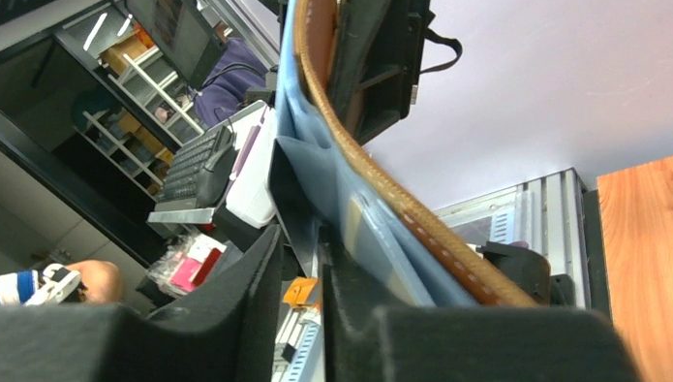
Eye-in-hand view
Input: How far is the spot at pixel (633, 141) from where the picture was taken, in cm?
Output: 60.4 centimeters
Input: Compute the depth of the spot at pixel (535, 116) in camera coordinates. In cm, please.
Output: 63.0 centimeters
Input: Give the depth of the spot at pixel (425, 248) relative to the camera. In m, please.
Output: 0.081 meters
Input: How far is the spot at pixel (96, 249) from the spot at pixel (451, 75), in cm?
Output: 405.5 centimeters
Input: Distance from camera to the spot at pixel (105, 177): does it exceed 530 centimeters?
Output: No
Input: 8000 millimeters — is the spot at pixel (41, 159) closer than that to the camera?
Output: Yes
